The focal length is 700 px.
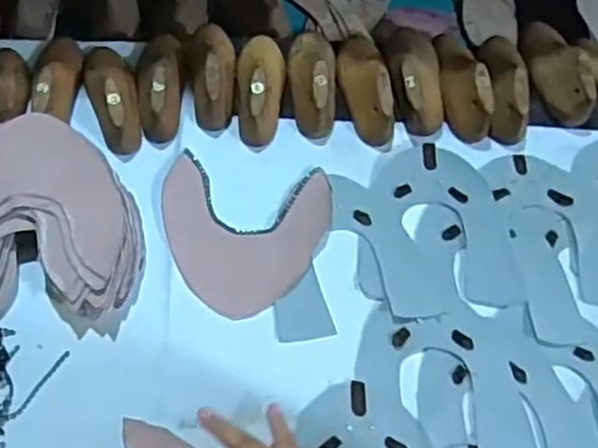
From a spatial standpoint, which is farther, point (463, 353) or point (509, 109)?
point (509, 109)

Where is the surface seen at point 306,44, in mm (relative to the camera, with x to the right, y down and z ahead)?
(4, -198, 774)

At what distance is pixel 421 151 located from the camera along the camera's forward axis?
74.9 cm

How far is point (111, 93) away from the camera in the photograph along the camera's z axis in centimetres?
68.2

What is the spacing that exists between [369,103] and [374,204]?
0.105 m

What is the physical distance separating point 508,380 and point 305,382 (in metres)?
0.178

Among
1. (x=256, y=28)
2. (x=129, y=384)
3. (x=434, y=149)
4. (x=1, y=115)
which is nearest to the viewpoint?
(x=129, y=384)

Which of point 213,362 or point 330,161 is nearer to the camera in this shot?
point 213,362

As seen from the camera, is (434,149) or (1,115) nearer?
(1,115)

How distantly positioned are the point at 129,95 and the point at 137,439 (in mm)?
349

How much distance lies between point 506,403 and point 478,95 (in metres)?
0.302

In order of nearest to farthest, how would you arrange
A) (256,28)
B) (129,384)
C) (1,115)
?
(129,384) < (1,115) < (256,28)

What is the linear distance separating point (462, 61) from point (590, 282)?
9.88 inches

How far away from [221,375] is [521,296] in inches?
11.41

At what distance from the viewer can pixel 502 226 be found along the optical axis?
2.374 feet

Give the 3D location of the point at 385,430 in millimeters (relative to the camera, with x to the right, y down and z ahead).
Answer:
(68, 173, 614)

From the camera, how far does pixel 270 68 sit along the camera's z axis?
748 millimetres

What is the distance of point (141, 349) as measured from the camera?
0.617 meters

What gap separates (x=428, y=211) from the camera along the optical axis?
2.362ft

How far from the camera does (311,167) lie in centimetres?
73.0

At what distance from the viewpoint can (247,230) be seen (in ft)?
2.253

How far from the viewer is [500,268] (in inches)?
27.71

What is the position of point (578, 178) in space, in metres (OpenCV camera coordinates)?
(0.279, -0.048, 0.767)
